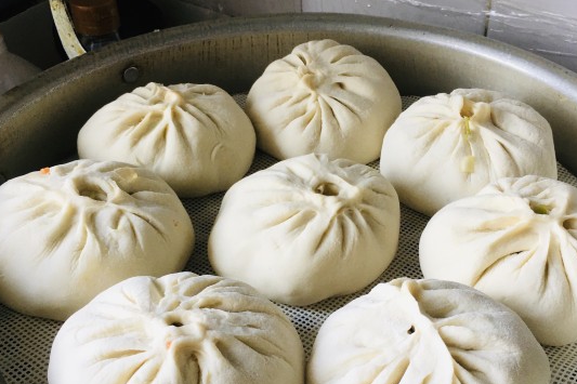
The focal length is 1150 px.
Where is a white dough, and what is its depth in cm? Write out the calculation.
Position in the image: (180, 373)
Edges: (50, 365), (303, 382)
Span in pixels = √((303 − 50)² + (382 − 365)²) = 254 px
Actual span ≈ 10.9 cm
Depth = focal length × actual span / span in pixels = 1150 × 10.9 / 254 = 49.4 cm
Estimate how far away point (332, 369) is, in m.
0.509
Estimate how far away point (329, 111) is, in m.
0.626
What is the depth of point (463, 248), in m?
0.549
